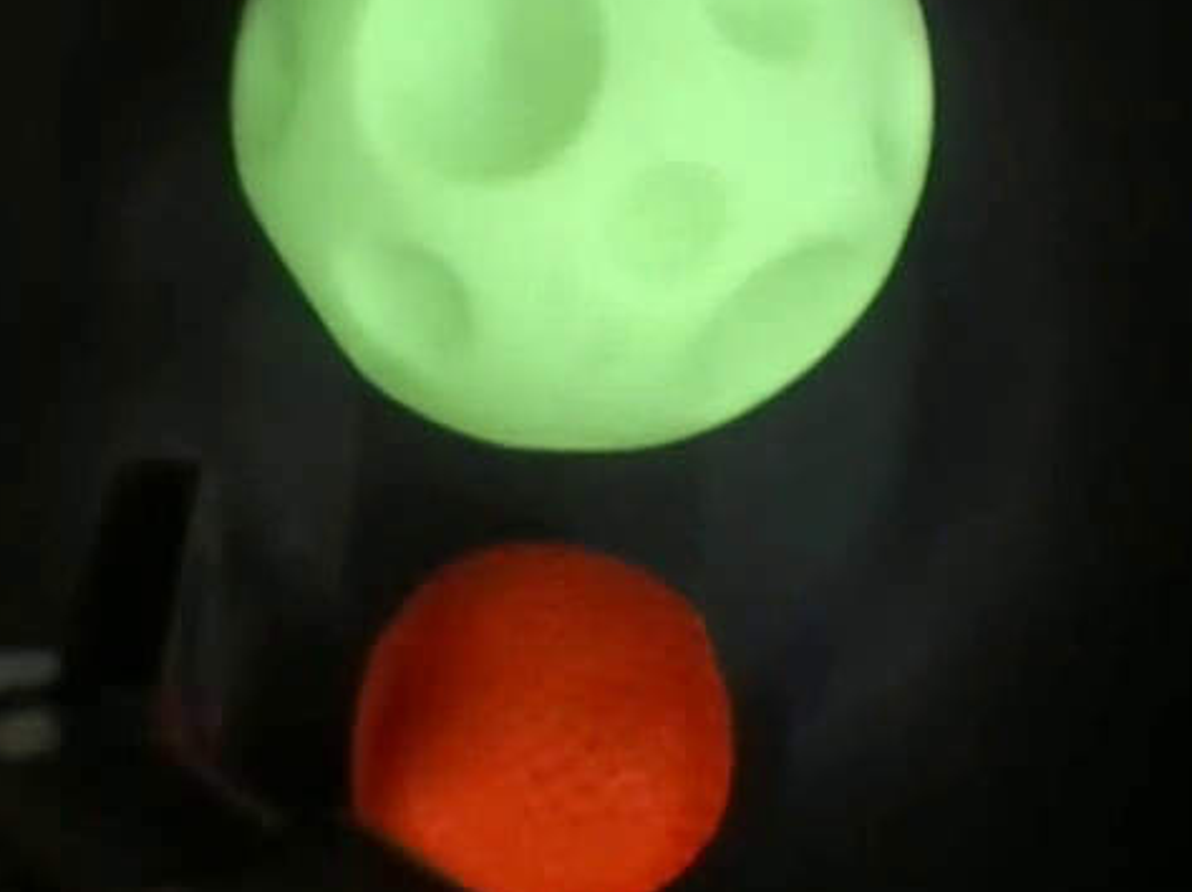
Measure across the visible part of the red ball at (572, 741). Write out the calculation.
Real size ≈ 4.3 cm
Endpoints: (389, 625), (716, 833)
Size in the image = √((716 - 389)² + (833 - 625)²) = 388 px
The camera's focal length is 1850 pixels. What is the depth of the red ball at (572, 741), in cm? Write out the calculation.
Distance = focal length × real size / size in the image = 1850 × 4.3 / 388 = 20.5 cm
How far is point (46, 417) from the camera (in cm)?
19.6
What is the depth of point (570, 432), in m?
0.168
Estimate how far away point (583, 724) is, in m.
0.193
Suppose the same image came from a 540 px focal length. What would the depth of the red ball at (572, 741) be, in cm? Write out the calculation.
Distance = focal length × real size / size in the image = 540 × 4.3 / 388 = 6.0 cm
